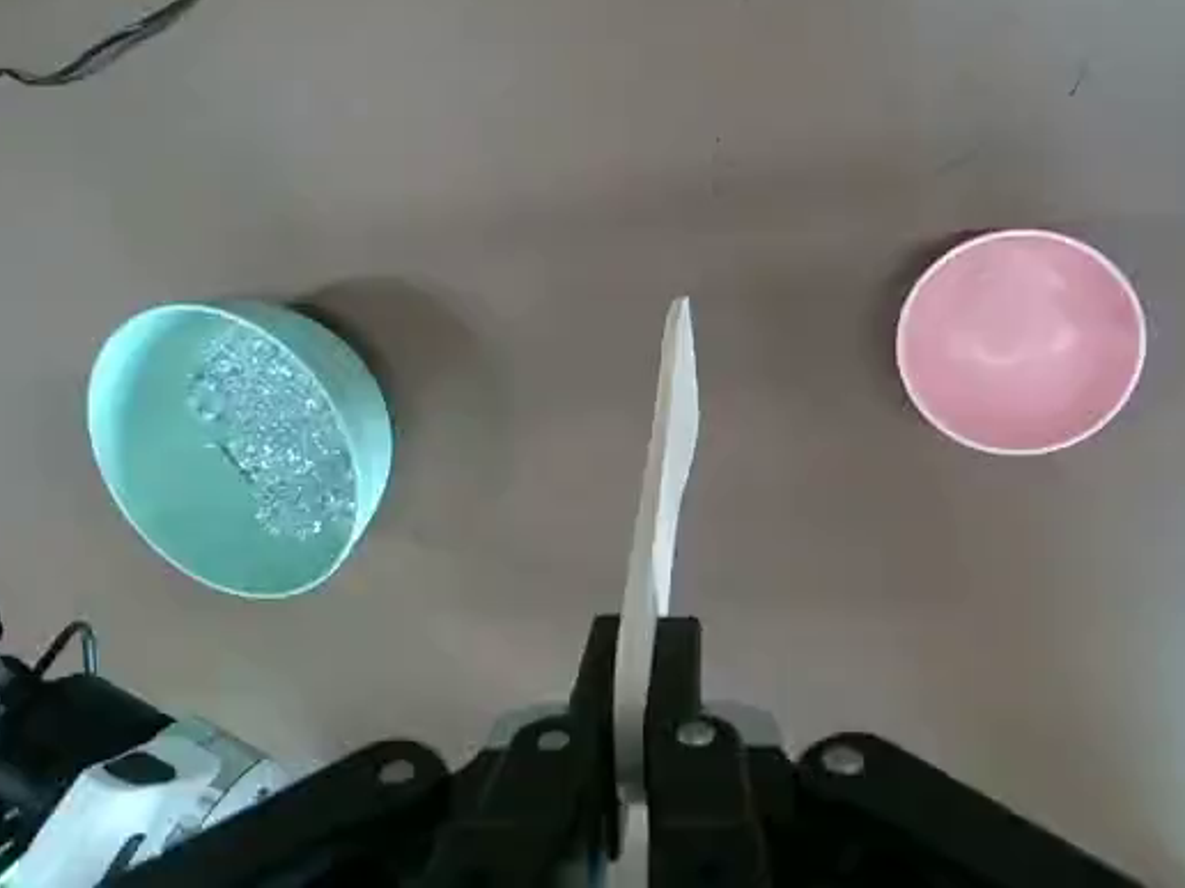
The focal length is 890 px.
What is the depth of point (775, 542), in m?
0.583
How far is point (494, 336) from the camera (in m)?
0.588
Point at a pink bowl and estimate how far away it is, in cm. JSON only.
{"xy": [1023, 331], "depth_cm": 49.5}
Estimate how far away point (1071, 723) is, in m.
0.570
